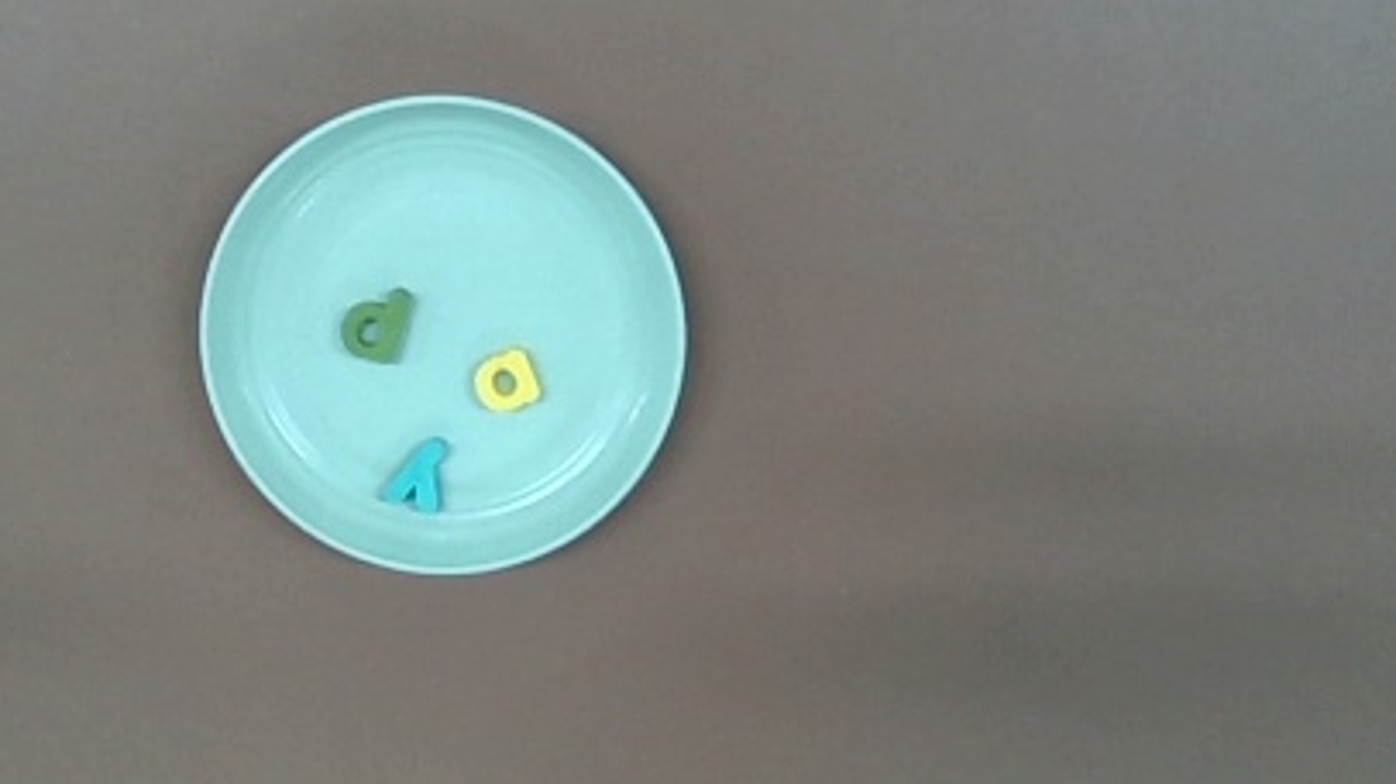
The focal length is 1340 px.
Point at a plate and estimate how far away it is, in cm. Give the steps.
Pixel: (459, 201)
Edge pixels: (201, 335), (685, 335)
Size in the image = 685 - 201 = 484 px
Actual size ≈ 19.9 cm
Depth = focal length · actual size / size in the image = 1340 · 19.9 / 484 = 55.1 cm
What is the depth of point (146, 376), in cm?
57.7
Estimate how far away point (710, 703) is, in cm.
60.0
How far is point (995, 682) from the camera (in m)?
0.593
